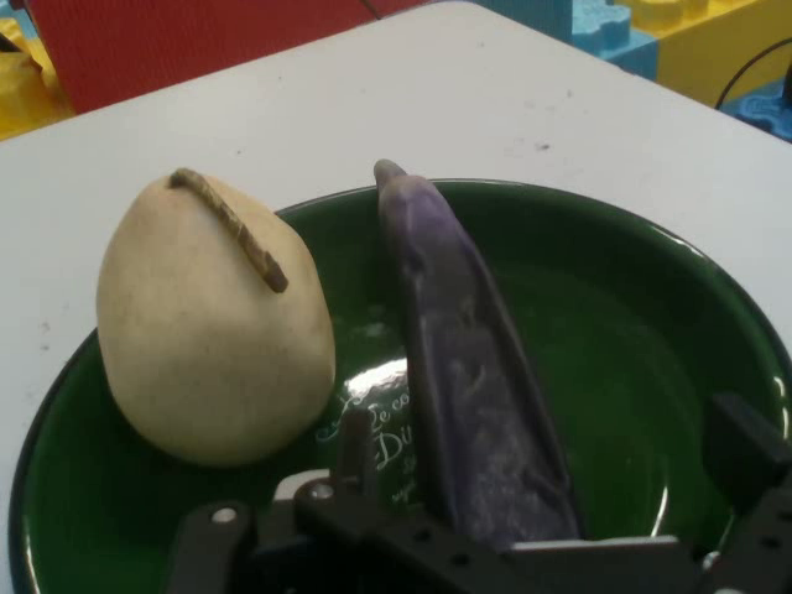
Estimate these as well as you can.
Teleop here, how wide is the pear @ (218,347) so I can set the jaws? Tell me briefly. About 63 millimeters across.
